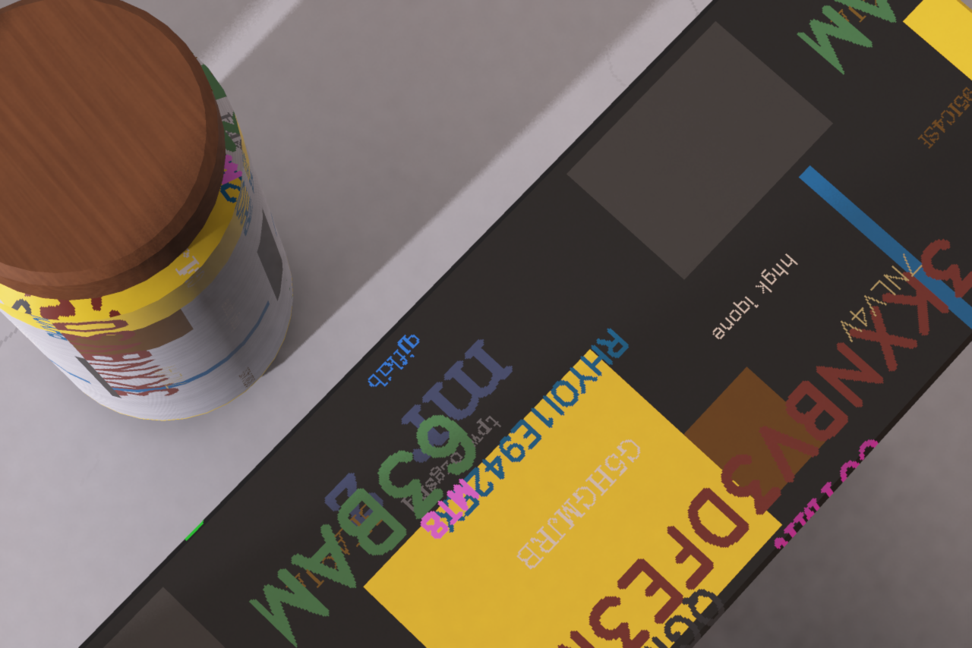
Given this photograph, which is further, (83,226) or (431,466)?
(83,226)

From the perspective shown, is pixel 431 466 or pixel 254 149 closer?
pixel 431 466

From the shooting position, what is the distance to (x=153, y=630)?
273 mm

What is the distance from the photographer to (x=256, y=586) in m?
0.275

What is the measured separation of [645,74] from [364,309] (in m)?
0.220

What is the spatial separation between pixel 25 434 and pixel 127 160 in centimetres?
14.6

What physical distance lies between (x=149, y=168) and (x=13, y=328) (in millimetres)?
147

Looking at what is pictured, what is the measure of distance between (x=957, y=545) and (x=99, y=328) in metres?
0.222

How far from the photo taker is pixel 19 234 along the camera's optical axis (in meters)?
0.366

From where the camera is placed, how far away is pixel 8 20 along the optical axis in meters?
0.375

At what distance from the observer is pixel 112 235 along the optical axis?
0.366 meters

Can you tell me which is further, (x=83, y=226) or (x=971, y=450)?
(x=971, y=450)

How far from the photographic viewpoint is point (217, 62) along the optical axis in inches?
20.34

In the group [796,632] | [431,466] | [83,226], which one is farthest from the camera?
[796,632]

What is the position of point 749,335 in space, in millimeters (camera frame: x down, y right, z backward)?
(2, 37, -283)

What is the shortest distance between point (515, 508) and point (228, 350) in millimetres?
184

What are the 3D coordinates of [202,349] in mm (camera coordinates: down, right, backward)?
(6, -62, -434)

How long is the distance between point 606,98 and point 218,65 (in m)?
0.101

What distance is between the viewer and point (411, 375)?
28.1 cm

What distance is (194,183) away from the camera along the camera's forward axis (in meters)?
0.368

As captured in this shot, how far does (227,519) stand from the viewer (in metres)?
0.277

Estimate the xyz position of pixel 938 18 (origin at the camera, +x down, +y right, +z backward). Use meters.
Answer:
(-0.045, 0.066, -0.293)

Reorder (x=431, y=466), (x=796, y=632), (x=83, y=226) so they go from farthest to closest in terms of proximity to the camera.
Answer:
(x=796, y=632) → (x=83, y=226) → (x=431, y=466)
